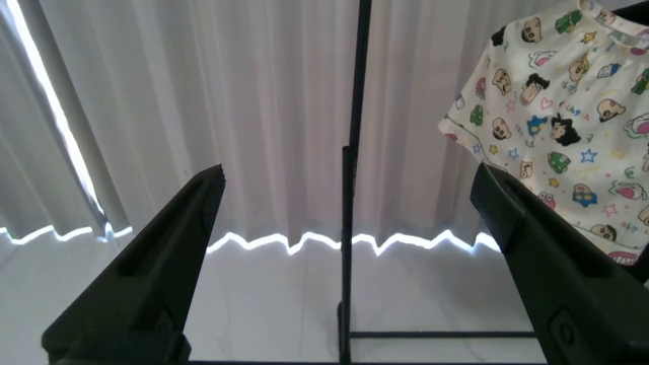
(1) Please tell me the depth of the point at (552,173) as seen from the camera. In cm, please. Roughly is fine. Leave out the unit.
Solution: 67
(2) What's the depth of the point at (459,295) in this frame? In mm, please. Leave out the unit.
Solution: 1245
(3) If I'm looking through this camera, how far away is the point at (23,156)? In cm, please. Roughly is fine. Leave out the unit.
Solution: 130
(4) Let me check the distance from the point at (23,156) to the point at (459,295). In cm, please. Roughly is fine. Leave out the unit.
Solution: 181
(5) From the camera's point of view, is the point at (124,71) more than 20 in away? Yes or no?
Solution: Yes
